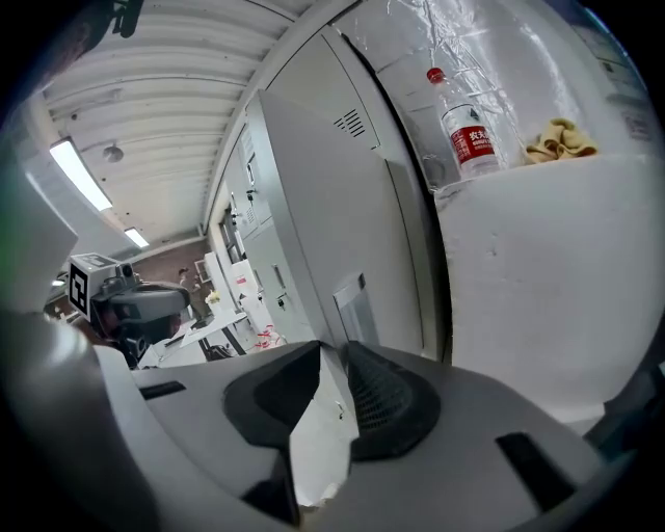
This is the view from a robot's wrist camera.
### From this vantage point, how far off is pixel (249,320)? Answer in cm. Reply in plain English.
I'd estimate 204.8 cm.

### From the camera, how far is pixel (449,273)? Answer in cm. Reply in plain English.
19.6 cm from the camera.

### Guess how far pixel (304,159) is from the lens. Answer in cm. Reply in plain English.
Roughly 10.4 cm.

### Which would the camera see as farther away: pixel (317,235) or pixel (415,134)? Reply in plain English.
I'd go with pixel (415,134).

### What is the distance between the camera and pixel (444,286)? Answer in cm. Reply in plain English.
31.5 cm from the camera.

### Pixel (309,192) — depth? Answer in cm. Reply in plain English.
About 10.4 cm.

